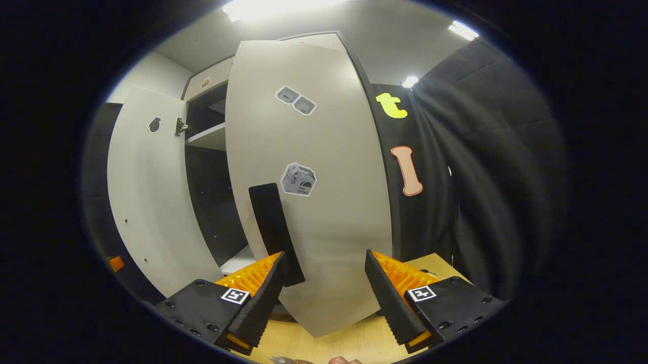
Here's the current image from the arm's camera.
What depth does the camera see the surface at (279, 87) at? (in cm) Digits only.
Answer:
26.7
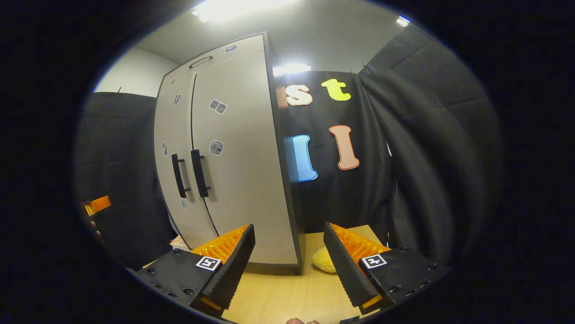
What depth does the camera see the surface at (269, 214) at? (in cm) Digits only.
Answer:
36.1
